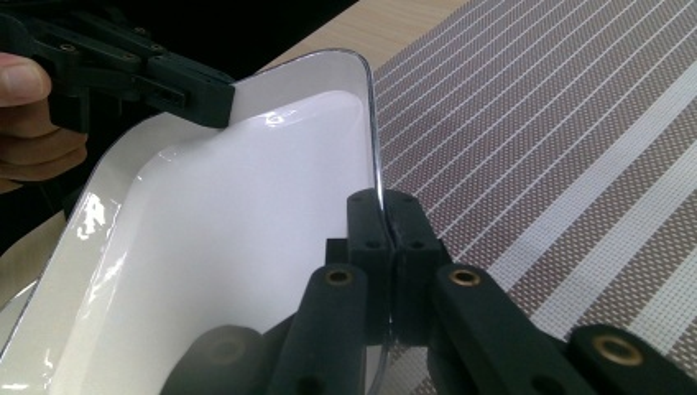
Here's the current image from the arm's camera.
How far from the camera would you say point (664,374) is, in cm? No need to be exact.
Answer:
5 cm.
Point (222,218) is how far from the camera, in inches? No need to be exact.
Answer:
7 in.
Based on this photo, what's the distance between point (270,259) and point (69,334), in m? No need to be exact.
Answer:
0.11 m.
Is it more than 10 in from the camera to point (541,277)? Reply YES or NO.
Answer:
NO.
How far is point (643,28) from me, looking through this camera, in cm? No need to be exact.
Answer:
20 cm.
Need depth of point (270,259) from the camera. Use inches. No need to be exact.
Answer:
6 in.
